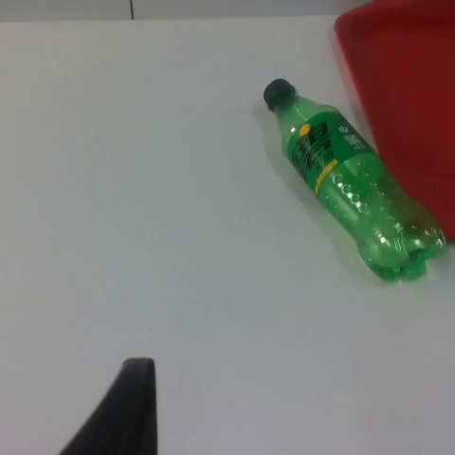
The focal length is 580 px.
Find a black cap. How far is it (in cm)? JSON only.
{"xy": [279, 92], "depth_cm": 57.8}
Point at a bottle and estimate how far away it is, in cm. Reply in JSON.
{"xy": [395, 232], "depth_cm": 45.2}
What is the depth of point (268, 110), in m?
0.62
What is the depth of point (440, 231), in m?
0.45
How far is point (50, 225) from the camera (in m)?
0.53
